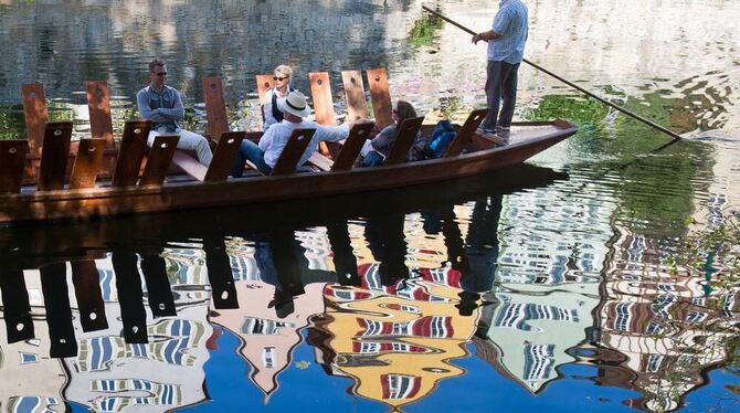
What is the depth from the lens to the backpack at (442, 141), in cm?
1023.4
